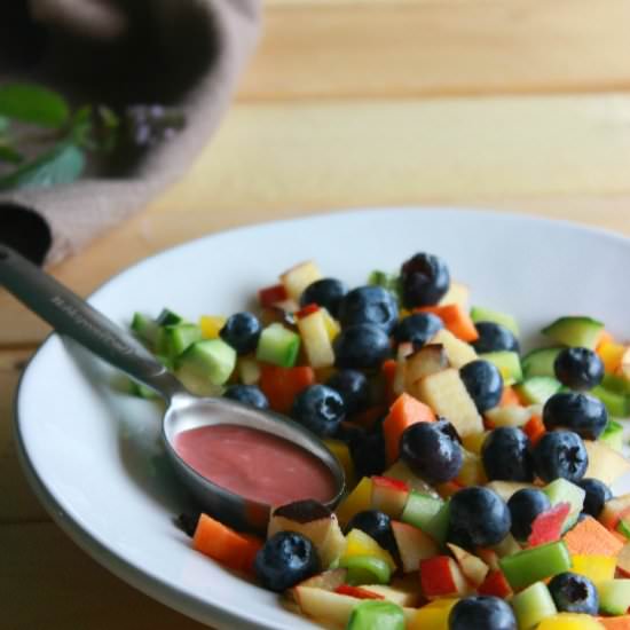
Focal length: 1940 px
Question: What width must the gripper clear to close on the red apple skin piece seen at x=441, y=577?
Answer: 0.9 cm

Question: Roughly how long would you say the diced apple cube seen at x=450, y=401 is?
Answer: 1.8 cm

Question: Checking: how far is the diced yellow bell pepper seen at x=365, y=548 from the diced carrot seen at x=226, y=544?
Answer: 3.1 cm

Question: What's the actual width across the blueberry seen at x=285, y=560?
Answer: 1.4 cm

